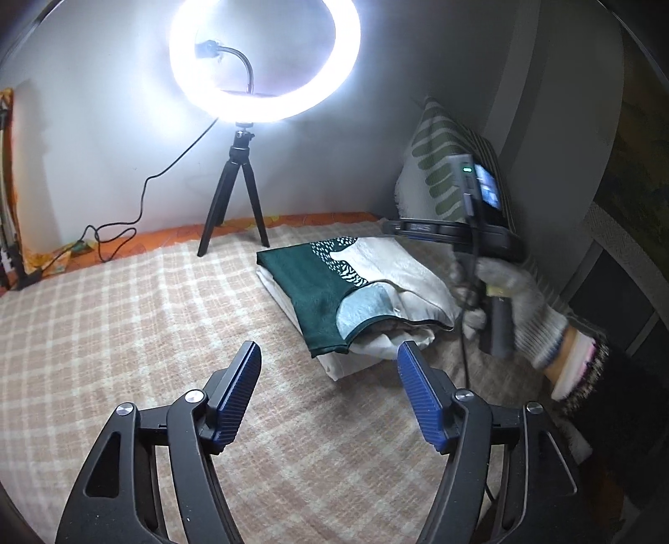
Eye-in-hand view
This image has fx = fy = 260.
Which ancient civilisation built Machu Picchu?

The Inca

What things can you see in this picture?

I can see a lit lamp on a tripod, folded cloth, a checked cover, a patterned pillow and a gloved hand holding a black device.

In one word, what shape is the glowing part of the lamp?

Ring

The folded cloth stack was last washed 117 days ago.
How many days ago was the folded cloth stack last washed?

117 days ago

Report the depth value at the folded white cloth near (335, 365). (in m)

0.262 meters

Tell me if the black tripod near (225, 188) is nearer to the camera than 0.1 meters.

No

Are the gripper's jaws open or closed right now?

They are open

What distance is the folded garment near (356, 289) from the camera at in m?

0.343 meters

